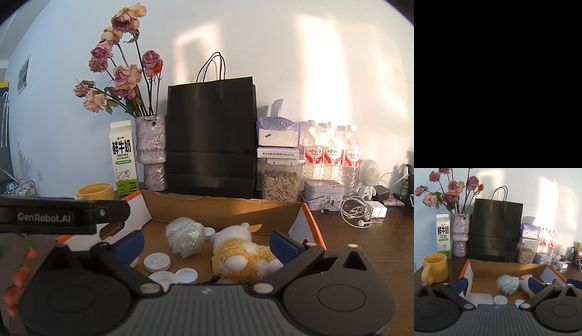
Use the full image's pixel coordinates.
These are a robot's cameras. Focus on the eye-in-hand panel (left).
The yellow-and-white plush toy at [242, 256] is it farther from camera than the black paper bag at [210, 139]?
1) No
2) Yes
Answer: 1)
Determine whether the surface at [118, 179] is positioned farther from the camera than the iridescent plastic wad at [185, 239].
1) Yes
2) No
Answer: 1)
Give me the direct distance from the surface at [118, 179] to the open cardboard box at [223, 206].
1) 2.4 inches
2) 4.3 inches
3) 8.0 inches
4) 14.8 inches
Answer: 4)
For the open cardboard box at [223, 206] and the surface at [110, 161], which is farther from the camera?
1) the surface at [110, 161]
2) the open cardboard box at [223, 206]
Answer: 1)
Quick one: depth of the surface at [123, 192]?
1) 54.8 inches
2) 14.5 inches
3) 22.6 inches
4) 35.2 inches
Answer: 3)
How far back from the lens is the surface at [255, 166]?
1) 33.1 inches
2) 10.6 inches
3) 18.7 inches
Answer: 3)
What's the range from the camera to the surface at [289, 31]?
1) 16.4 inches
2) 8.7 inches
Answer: 1)
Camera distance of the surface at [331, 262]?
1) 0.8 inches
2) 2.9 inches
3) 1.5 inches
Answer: 2)
